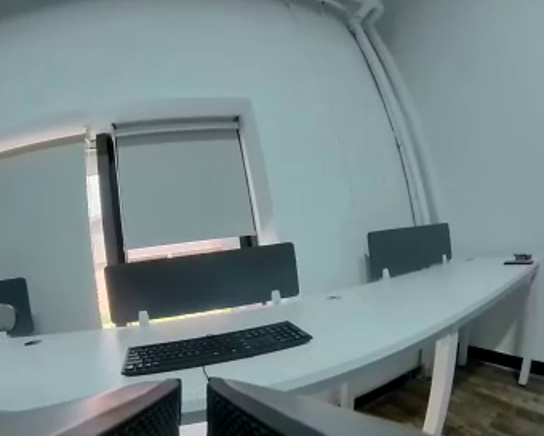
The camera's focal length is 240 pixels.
Euclidean point (397, 157)–the keyboard at (216, 350) ... 1.70 m
distance camera to the keyboard at (216, 350) ... 0.48 m
point (327, 270) compared to point (362, 96), nearer ... Point (327, 270)
point (397, 157) depth ... 1.68 m
point (362, 96) to point (255, 222) dist ... 1.16 m
point (412, 334) depth (from camera) ... 0.52 m
camera-to-point (255, 222) distance ... 1.32 m
